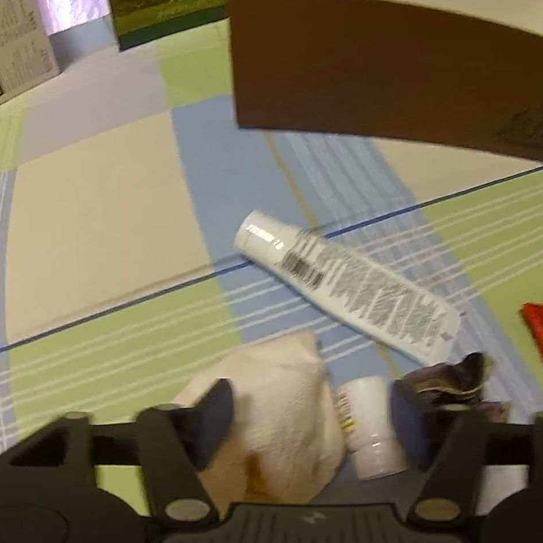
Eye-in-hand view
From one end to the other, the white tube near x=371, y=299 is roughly 13.9cm.
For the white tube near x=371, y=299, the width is 4.1cm.
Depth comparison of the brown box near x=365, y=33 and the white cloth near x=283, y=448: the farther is the brown box.
